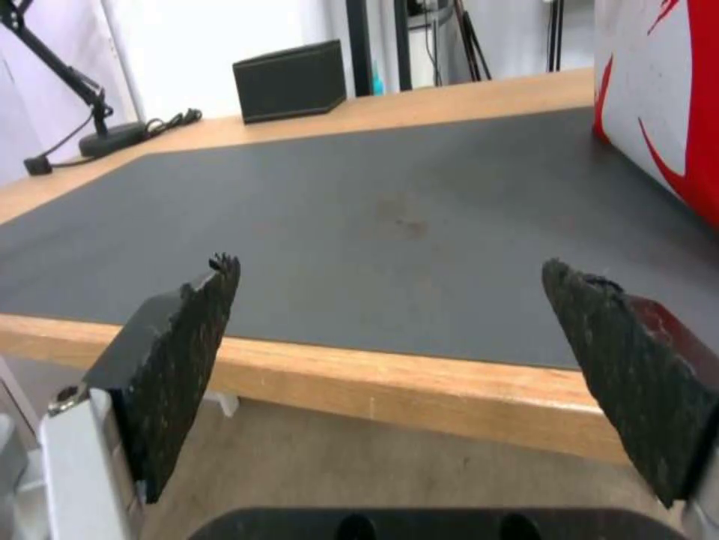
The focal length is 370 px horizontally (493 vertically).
| range to the spot at pixel <528, 259> (metres) | 0.260 |
| the spot at pixel <239, 152>-the spot at pixel <443, 259> closer to camera | spot at pixel <443, 259> |
| depth to the spot at pixel <49, 106> (metres) | 1.064 |
| camera range gap the spot at pixel <47, 186> over the spot at pixel <113, 222> (metres) | 0.224 |
| the spot at pixel <46, 306> camera range (metres) | 0.335 |
| distance between the spot at pixel <113, 222> and the spot at pixel <528, 259> (metres) | 0.488 |
